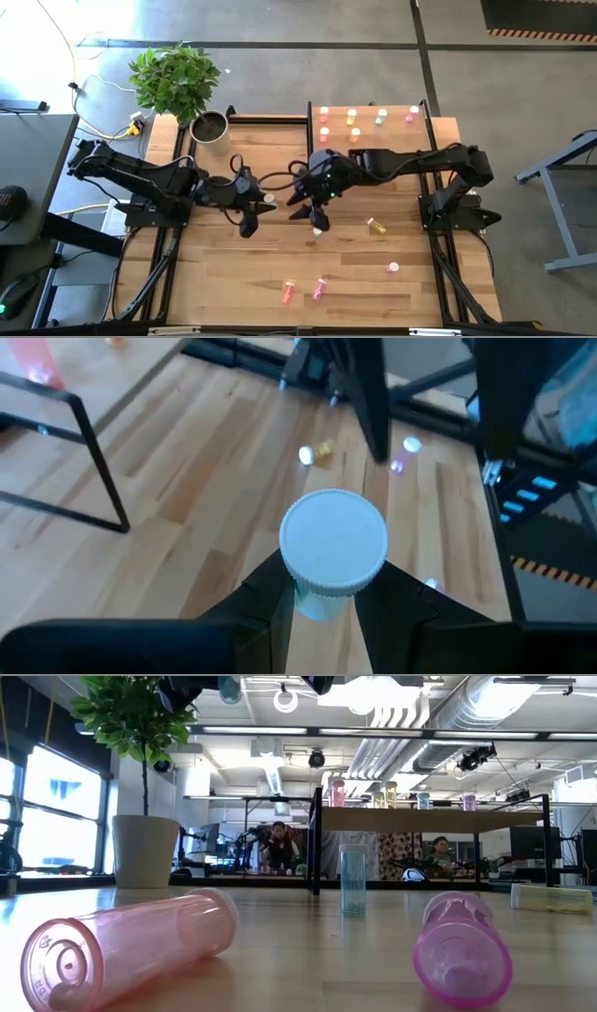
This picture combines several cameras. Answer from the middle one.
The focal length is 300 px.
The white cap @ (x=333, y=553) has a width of 0.027 m.
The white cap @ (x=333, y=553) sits 0.074 m from the camera.
